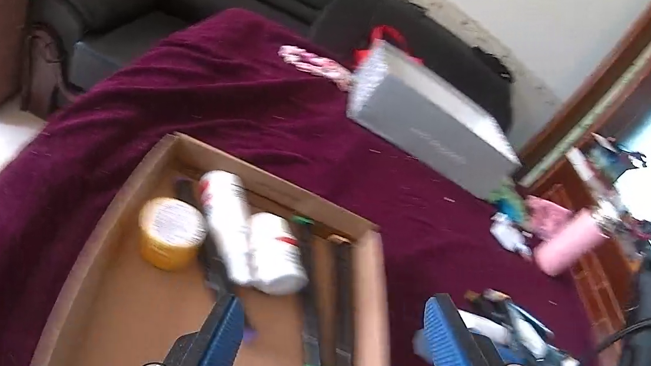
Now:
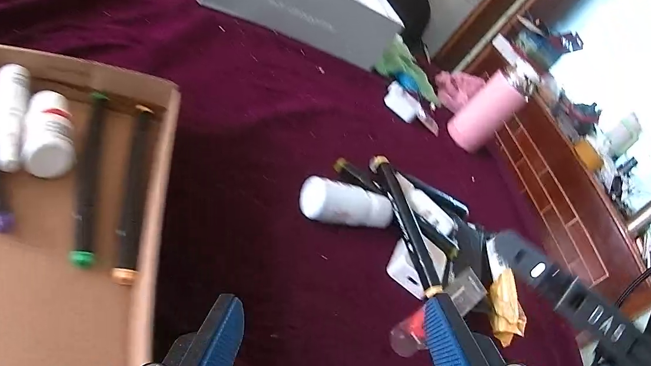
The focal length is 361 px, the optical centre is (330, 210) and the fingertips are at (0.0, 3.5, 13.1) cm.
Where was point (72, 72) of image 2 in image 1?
[283, 194]
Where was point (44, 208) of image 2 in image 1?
[273, 323]
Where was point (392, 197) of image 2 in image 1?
[512, 328]
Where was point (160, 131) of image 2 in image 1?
[359, 263]
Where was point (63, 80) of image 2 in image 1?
[271, 197]
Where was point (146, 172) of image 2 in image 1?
[351, 299]
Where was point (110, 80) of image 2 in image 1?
[319, 210]
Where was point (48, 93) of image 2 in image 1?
[271, 216]
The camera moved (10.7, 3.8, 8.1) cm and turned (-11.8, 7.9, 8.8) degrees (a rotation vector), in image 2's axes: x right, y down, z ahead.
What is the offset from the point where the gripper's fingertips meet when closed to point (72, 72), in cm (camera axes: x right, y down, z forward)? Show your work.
In image 1: (283, 194)
Lens distortion: too large to triangulate
Depth ≈ 20.4 cm
Right of the camera ≈ -19.3 cm
Down from the camera ≈ -10.3 cm
Offset = (right, down, depth) - fingertips = (-19.3, -10.3, 20.4) - (0.0, 3.5, 13.1) = (-19.3, -13.8, 7.3) cm
Between the fingers? no
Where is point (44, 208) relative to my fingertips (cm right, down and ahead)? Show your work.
In image 1: (273, 323)
Lens distortion: too large to triangulate
Depth ≈ 16.8 cm
Right of the camera ≈ -17.3 cm
Down from the camera ≈ -0.1 cm
Offset = (right, down, depth) - fingertips = (-17.3, -0.1, 16.8) - (0.0, 3.5, 13.1) = (-17.3, -3.6, 3.7) cm
Between the fingers? no
